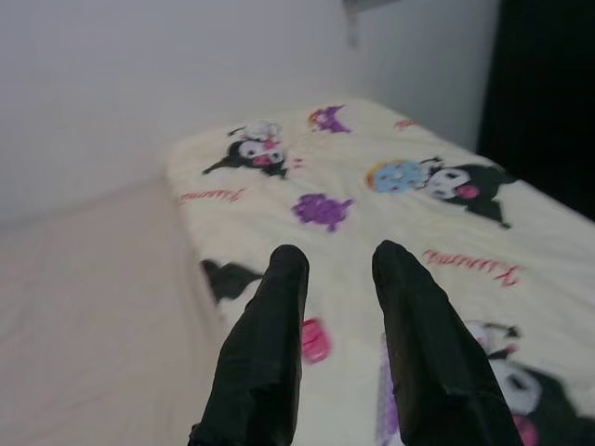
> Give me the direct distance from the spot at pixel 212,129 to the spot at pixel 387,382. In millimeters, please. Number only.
784
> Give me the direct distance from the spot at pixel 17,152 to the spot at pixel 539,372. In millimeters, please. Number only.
1076
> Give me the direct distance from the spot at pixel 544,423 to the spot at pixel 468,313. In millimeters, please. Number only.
153
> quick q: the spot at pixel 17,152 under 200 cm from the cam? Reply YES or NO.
YES
